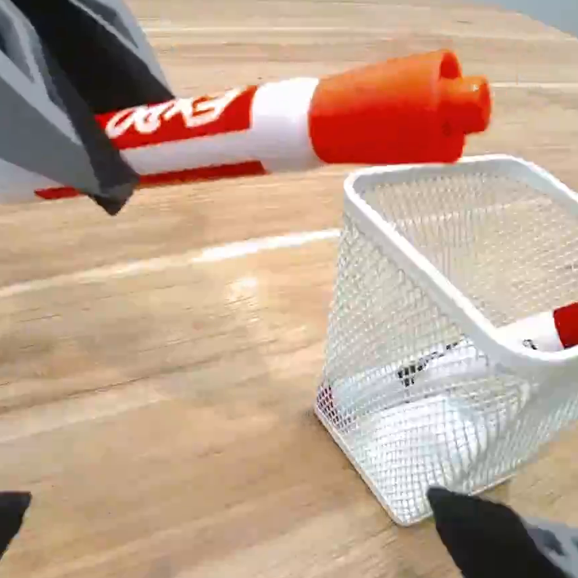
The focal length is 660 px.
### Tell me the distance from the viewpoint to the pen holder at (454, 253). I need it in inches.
10.6 in

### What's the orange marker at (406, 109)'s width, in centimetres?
1.6 cm

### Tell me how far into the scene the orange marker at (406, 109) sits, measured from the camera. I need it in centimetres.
10.1 cm

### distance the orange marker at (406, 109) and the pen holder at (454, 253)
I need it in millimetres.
180 mm

